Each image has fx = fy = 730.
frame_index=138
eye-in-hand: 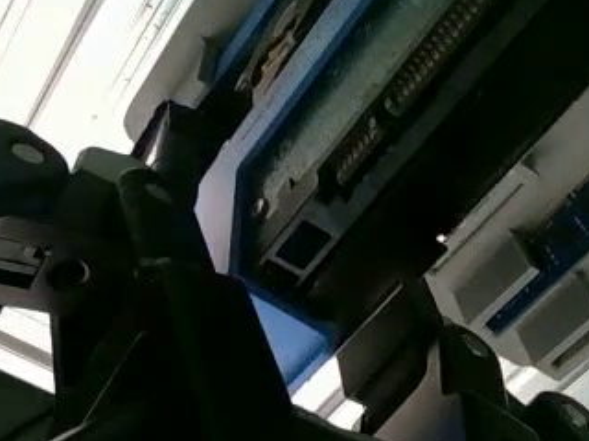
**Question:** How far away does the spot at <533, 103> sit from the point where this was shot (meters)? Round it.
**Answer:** 0.11

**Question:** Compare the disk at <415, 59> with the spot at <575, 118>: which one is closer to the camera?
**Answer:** disk at <415, 59>

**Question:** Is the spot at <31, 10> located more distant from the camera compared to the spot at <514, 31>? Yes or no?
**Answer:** Yes

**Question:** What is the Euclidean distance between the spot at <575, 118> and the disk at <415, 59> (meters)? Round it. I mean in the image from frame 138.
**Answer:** 0.18

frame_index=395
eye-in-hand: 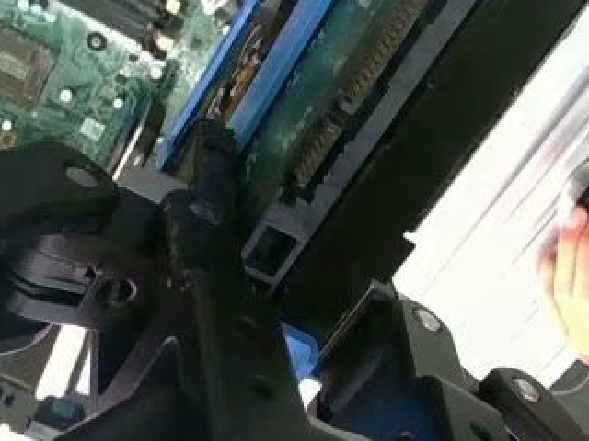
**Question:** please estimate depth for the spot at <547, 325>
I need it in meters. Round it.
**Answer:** 0.55

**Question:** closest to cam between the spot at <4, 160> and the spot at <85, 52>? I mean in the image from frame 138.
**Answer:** spot at <4, 160>

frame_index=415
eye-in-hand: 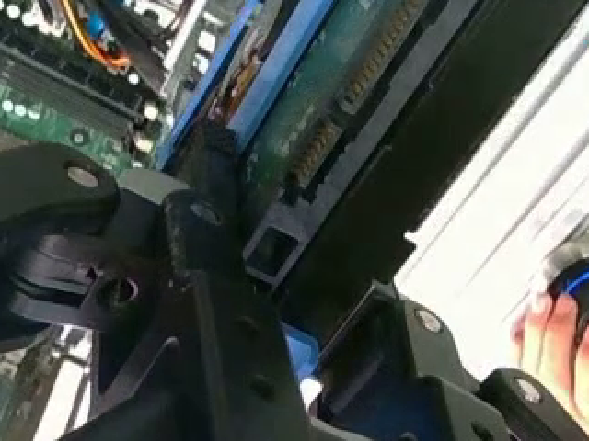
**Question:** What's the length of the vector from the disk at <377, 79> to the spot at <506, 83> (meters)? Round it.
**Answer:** 0.02

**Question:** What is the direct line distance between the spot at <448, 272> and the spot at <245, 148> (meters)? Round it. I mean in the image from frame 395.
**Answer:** 0.39

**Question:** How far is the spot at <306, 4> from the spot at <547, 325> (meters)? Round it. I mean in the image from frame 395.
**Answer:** 0.46

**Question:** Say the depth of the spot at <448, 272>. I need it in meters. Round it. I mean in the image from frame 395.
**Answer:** 0.53

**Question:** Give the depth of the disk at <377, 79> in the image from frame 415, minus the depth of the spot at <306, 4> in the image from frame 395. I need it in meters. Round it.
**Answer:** -0.04

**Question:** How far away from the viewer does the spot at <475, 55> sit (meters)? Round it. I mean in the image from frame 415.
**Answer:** 0.11

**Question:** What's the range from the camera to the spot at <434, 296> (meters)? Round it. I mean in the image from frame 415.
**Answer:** 0.52

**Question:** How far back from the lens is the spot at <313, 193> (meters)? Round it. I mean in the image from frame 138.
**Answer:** 0.11

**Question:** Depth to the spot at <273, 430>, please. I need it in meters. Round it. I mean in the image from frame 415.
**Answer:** 0.07

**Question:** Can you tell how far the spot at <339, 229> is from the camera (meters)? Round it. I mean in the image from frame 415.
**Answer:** 0.13

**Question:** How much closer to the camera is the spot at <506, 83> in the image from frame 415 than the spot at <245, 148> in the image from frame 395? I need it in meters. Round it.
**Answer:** 0.04

